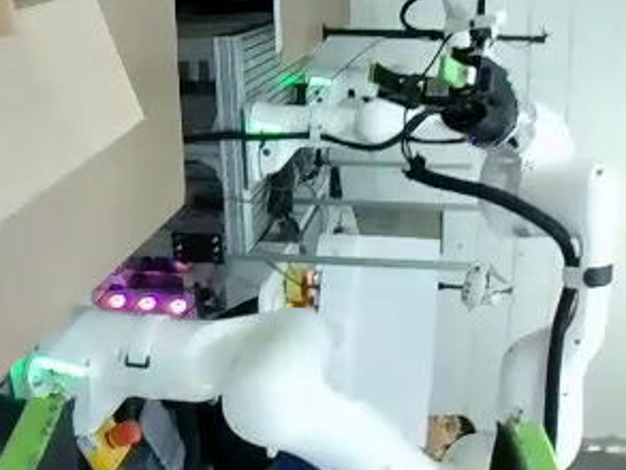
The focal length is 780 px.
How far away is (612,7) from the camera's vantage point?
333.9 centimetres

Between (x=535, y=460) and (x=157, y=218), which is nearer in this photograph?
(x=535, y=460)

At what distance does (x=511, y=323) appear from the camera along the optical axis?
383.9 centimetres

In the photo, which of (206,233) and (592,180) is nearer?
(592,180)

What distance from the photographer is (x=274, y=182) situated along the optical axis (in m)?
2.233

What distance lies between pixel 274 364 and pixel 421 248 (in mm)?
1352

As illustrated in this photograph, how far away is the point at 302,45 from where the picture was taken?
196.9 cm

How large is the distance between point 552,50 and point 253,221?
2054 mm

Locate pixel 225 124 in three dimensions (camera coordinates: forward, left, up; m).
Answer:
(1.935, 0.218, 0.278)

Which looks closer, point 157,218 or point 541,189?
point 541,189

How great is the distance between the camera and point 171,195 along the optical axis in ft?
3.622

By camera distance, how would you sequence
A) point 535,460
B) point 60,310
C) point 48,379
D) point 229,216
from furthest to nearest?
point 229,216 → point 48,379 → point 60,310 → point 535,460

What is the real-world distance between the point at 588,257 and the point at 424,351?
1.375m

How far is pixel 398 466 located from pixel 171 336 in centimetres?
32.8

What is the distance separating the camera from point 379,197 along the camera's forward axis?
3.273m

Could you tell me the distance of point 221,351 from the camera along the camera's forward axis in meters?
0.965

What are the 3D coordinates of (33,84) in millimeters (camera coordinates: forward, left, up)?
(521, 198, 108)

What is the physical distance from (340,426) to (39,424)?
2.695ft

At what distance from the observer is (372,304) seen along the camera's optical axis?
2.214m

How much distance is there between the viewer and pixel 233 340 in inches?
38.43

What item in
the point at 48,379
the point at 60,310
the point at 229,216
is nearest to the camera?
the point at 60,310

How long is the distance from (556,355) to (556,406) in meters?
0.066

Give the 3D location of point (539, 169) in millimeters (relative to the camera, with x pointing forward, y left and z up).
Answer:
(895, -270, 76)
